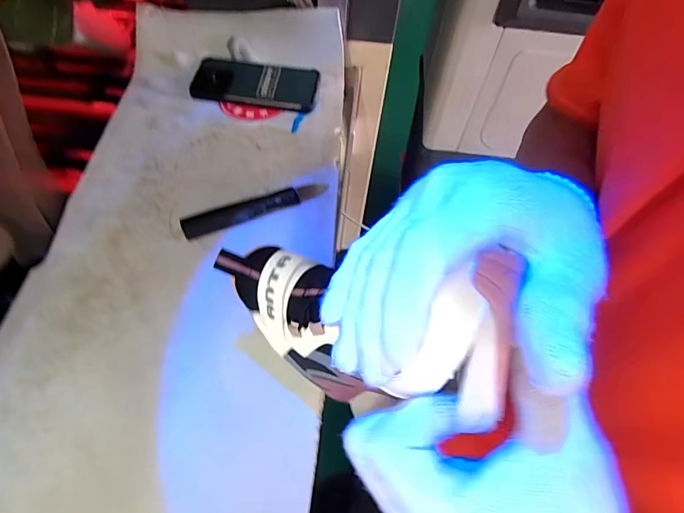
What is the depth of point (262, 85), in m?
0.573
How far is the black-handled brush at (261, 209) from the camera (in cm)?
48.0
